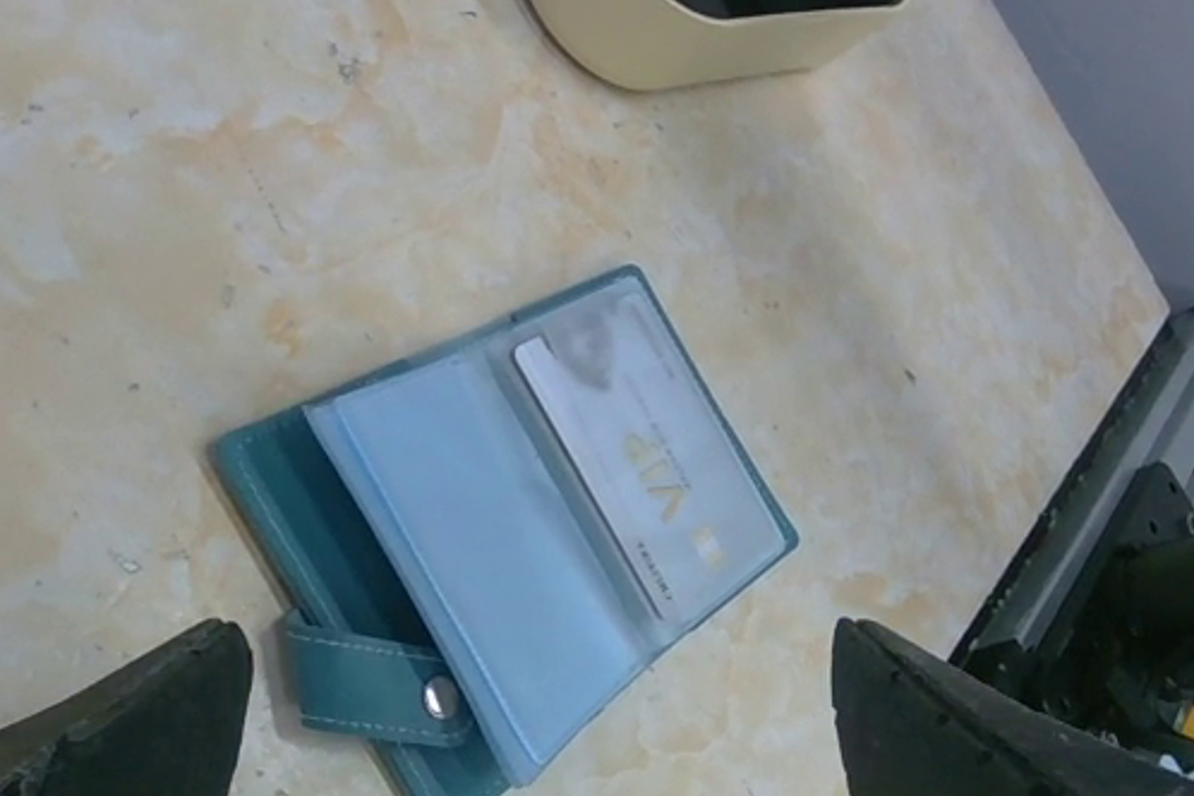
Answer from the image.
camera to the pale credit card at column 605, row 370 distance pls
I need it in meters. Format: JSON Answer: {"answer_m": 0.294}
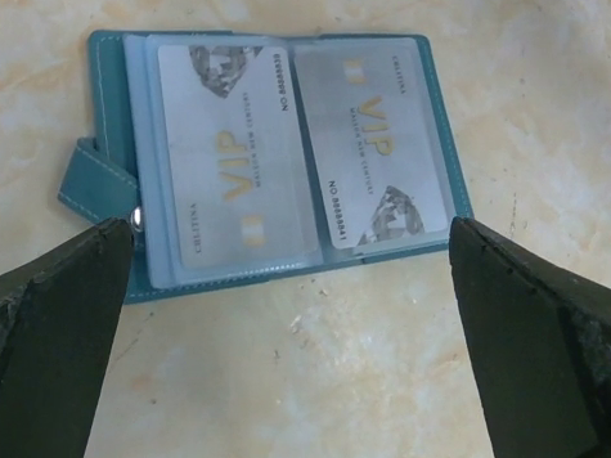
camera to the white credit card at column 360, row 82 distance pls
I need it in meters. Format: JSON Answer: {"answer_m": 0.245}
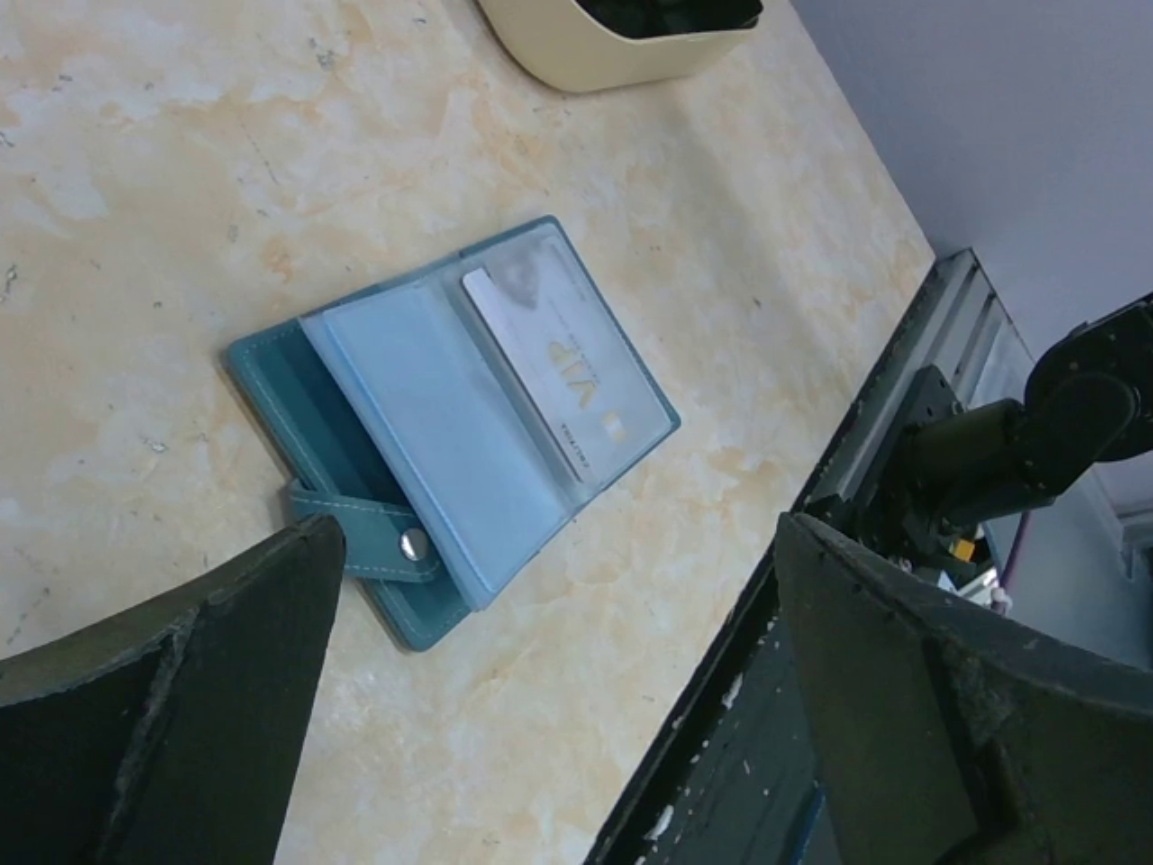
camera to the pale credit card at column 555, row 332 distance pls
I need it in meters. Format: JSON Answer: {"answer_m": 0.290}
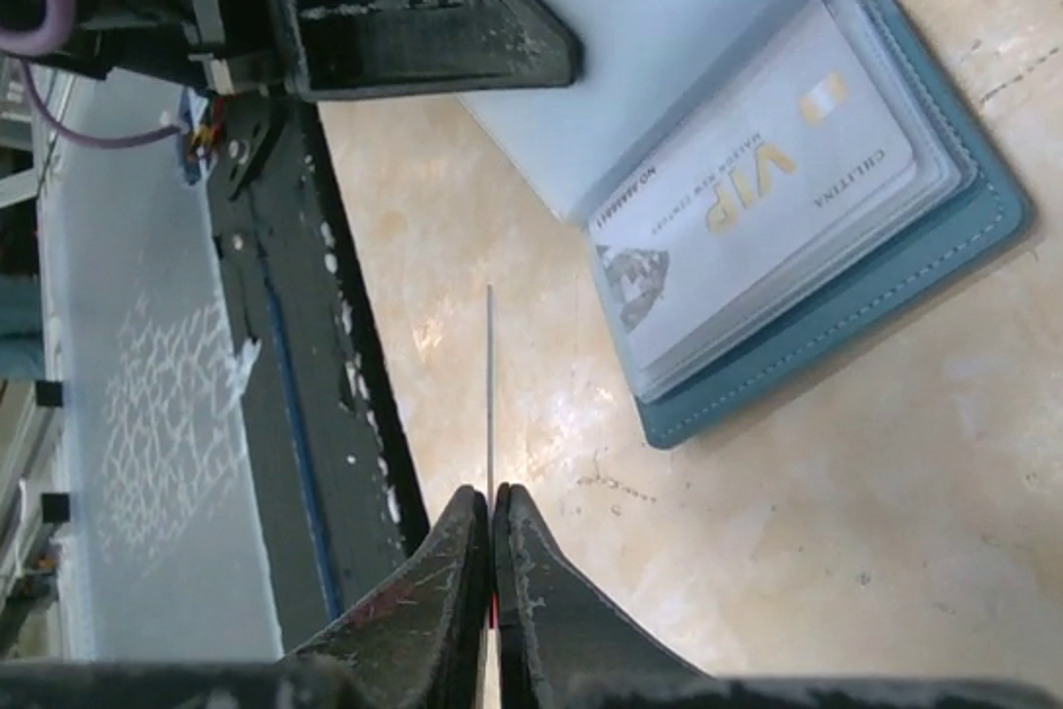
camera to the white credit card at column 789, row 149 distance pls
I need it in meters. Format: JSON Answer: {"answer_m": 0.196}
